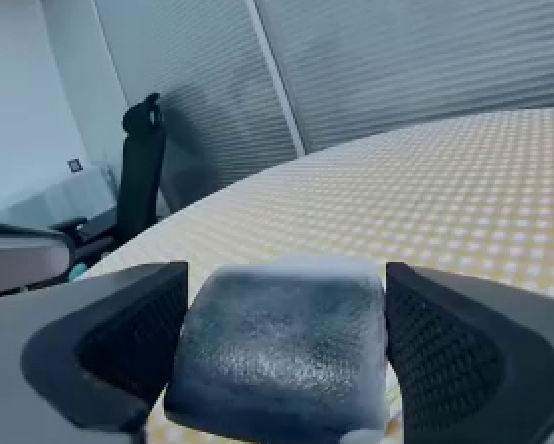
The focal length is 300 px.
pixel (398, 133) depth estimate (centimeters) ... 62.1
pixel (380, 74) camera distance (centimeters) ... 68.7
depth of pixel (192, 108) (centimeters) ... 117.4
